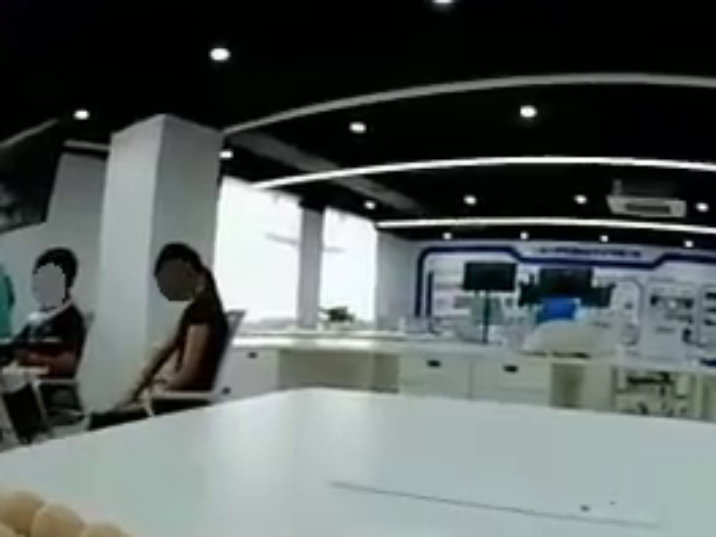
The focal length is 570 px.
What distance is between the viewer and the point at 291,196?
20.778 feet

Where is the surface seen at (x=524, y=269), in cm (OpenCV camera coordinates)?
(177.9, -1.6, 603.4)

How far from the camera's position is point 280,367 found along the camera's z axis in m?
3.328

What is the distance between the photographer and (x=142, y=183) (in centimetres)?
447.0

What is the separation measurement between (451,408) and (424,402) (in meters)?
0.071

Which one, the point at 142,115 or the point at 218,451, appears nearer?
the point at 218,451

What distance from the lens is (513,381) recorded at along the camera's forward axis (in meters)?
2.617

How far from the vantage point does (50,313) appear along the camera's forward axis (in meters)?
2.479

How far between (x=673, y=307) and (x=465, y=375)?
4067 millimetres

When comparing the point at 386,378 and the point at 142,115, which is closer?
the point at 386,378

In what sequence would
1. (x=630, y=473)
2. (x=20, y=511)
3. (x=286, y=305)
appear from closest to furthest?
(x=20, y=511)
(x=630, y=473)
(x=286, y=305)

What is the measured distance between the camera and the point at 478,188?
6.154m

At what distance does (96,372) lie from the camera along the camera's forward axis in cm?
452.9

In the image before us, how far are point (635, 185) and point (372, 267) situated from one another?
9.659 ft

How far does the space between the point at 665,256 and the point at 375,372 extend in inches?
150.88

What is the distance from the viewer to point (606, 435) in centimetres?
72.4

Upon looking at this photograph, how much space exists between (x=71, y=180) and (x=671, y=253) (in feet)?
19.980

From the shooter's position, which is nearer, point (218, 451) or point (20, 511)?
point (20, 511)

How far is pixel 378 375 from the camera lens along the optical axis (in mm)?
3453

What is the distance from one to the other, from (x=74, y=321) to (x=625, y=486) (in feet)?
9.006

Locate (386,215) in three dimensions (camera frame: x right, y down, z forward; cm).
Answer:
(29.4, -58.2, 628.8)

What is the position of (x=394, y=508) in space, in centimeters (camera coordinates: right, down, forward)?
(2.6, 19.3, 43.4)

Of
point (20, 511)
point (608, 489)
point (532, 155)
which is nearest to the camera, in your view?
point (20, 511)
